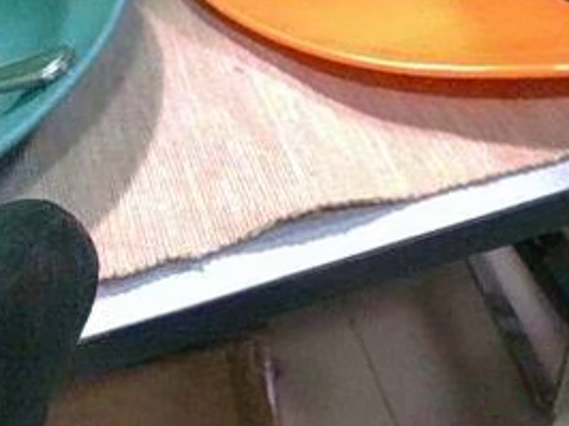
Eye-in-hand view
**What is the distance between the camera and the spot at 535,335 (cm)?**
91.2 centimeters

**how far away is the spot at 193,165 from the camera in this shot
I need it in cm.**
24.8 centimeters

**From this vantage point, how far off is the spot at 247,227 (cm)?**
23.1 centimeters

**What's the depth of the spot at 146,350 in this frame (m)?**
0.219 meters

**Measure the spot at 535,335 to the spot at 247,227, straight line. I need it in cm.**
74.4 centimeters

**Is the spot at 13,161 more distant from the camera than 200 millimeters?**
Yes

